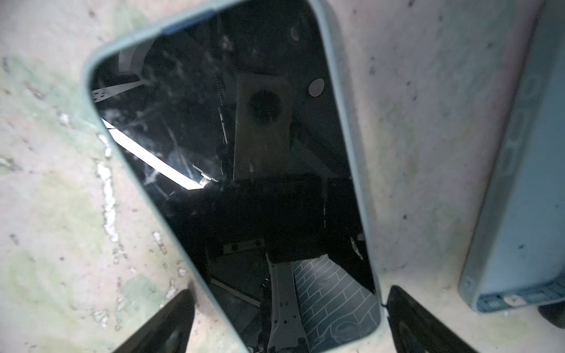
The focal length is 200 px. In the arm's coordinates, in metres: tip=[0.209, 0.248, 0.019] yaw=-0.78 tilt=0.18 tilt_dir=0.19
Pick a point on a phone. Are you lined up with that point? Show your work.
Phone: pixel (216, 96)
Spot straight below the gripper: (283, 285)
Error right in the image ≈ -0.023 m
Error up in the image ≈ 0.083 m
Image right, in the arm's axes = (cos(yaw), sin(yaw)) = (cos(-0.78), sin(-0.78)) = (0.711, -0.703)
Image up, in the arm's axes = (-sin(yaw), cos(yaw)) = (0.703, 0.711)
Move = error right × image right + error up × image up = -0.023 × (0.711, -0.703) + 0.083 × (0.703, 0.711) = (0.042, 0.075) m
Goal = tip + move = (0.209, 0.248) + (0.042, 0.075) = (0.251, 0.323) m
Distance to move = √(0.042² + 0.075²) = 0.086 m
Lined up (within 0.02 m)? 0.086 ≥ 0.02, so no
